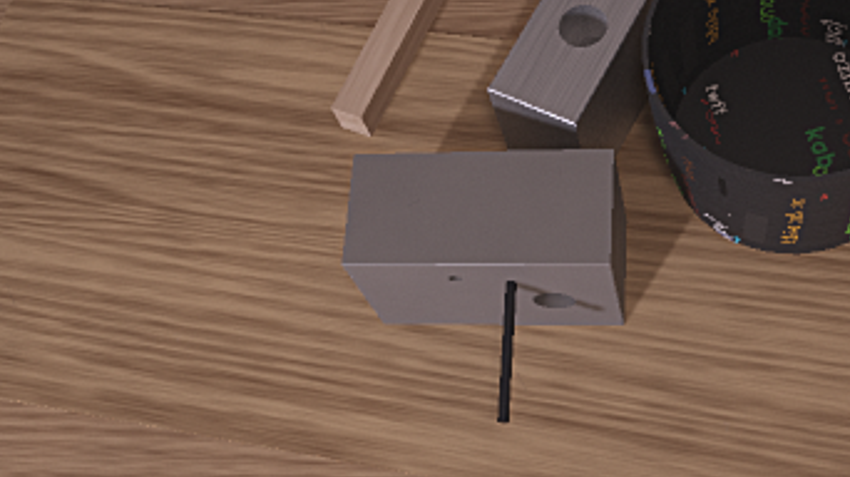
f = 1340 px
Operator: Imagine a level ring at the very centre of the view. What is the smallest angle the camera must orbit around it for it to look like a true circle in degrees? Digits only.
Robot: 26
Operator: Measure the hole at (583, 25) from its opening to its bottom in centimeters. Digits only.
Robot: 2.5
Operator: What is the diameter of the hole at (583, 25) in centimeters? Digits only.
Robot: 2.0
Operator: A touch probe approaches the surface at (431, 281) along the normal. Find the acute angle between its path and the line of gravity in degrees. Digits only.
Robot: 90
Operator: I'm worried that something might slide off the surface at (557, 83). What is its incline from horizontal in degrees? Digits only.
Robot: 0
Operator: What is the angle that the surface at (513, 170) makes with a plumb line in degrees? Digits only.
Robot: 90
